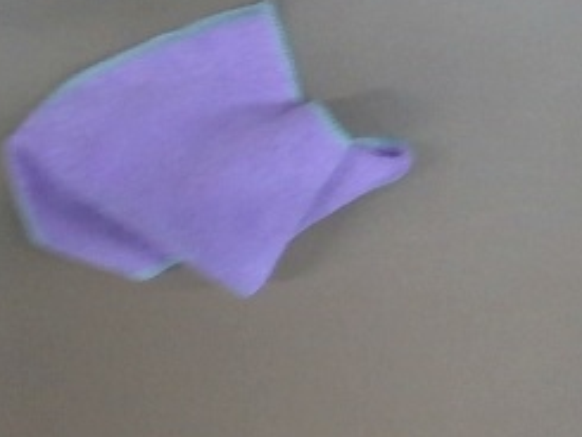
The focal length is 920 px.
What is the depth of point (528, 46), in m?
0.453
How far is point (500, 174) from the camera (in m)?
0.472
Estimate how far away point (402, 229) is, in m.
0.480
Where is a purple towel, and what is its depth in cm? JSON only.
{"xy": [186, 150], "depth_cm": 44.7}
